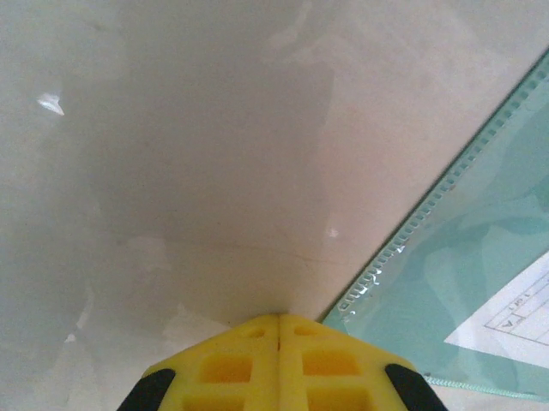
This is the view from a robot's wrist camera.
**Question:** What is the distance between the camera and the sheet at pixel (515,317)? Tell me briefly.
**Answer:** Estimated at 0.113 m.

**Question:** What is the distance between the camera and the spot at (76,328)? Tell me briefly.
**Answer:** Estimated at 0.081 m.

**Question:** What is the distance between the camera and the spot at (533,88)? Tell me briefly.
**Answer:** Estimated at 0.064 m.

**Question:** What is the distance between the camera and the spot at (42,41)? Tell me briefly.
**Answer:** Estimated at 0.047 m.

**Question:** What is the distance between the camera and the spot at (142,336)? Tell me briefly.
**Answer:** Estimated at 0.087 m.

